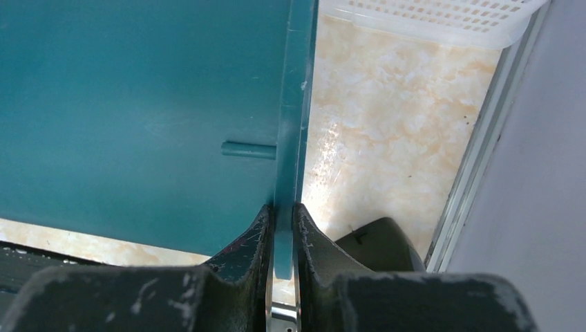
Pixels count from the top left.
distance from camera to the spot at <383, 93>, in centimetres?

36.5

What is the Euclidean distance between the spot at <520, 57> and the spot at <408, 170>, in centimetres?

22.0

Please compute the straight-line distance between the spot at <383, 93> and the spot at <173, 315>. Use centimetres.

37.1

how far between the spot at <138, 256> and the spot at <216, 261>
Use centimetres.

38.7

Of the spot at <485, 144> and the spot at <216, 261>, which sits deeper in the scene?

spot at <485, 144>

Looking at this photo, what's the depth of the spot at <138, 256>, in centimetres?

40.1

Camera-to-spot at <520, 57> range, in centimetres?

40.0

